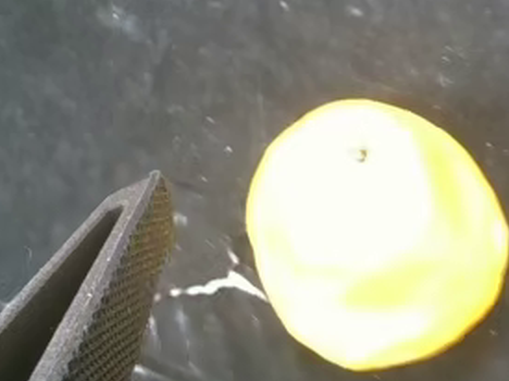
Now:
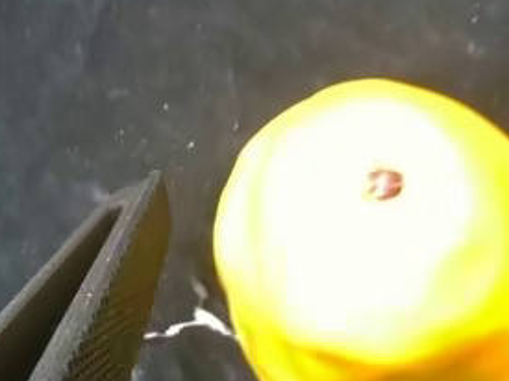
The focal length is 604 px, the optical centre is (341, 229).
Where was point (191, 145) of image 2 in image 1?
[228, 148]
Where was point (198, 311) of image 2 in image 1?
[231, 273]
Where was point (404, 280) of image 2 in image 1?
[370, 218]
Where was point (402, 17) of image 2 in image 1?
[389, 56]
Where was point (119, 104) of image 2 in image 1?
[176, 117]
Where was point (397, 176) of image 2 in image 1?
[366, 155]
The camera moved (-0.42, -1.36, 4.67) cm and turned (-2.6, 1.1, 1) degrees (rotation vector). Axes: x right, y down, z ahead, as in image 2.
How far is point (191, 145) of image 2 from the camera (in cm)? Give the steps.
Same point in image 1: (228, 148)
Lens distortion: small
With the camera's turn undone = (228, 148) rotated by (2.6, -1.1, -1) degrees = (213, 122)
Shift in y = 122 - 145 = -23 px
Pixels from centre = 122 - 229 = -107 px
Depth = (focal length · move down - pixels from centre · move ahead) / shift = (604 · (-1.36) - (-107) · 4.67) / (-23) = (-821.44 - (-499.69)) / (-23) = -321.75 / (-23) = 14.0 cm
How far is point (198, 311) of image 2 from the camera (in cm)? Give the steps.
Same point in image 1: (231, 273)
Lens distortion: small
With the camera's turn undone = (231, 273) rotated by (2.6, -1.1, -1) degrees = (220, 248)
Shift in y = 248 - 311 = -63 px
Pixels from centre = 248 - 229 = 19 px
Depth = (focal length · move down - pixels from centre · move ahead) / shift = (604 · (-1.36) - 19 · 4.67) / (-63) = (-821.44 - 88.73) / (-63) = -910.17 / (-63) = 14.4 cm
